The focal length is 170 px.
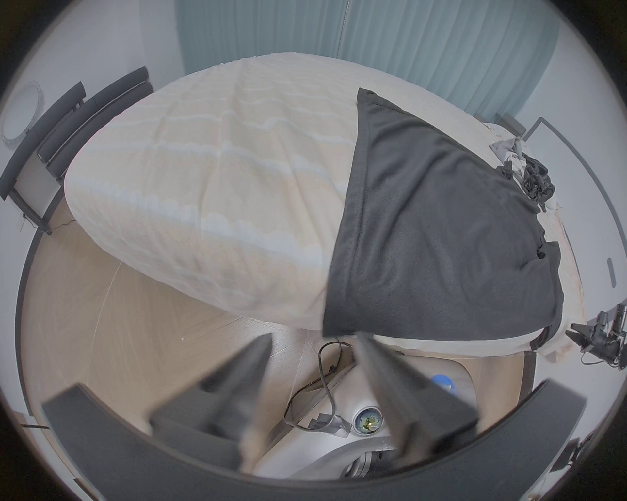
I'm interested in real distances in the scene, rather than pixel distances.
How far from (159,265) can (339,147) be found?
25.5 centimetres

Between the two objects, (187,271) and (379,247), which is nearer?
(379,247)

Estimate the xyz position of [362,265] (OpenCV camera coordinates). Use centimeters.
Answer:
(3.5, 1.1, 11.5)

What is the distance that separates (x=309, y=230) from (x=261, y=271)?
0.047 m

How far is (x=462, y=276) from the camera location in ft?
0.394

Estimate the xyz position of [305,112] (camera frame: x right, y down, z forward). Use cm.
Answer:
(-0.9, -20.5, 20.9)

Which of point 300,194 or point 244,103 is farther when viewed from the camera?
point 244,103

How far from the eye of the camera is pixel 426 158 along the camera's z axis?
184mm

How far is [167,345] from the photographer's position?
0.387 m

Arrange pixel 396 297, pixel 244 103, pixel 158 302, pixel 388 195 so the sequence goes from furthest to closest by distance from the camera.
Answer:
pixel 158 302 → pixel 244 103 → pixel 388 195 → pixel 396 297

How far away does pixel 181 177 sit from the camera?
0.417 ft

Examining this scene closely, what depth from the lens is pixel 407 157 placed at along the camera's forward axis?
0.174 meters

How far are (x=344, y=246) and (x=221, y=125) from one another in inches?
8.45

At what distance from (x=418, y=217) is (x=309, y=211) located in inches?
3.75

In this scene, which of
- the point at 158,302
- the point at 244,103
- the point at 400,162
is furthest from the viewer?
the point at 158,302

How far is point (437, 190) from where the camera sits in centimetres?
15.4

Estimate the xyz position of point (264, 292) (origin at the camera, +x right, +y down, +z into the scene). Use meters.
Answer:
(-0.039, 0.035, 0.136)

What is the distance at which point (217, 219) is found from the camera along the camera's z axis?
0.118 m

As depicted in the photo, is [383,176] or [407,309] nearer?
[407,309]

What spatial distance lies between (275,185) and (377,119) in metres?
0.230

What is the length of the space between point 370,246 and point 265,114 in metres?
0.225

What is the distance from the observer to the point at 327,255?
12.0 cm

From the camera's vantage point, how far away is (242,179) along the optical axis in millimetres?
131
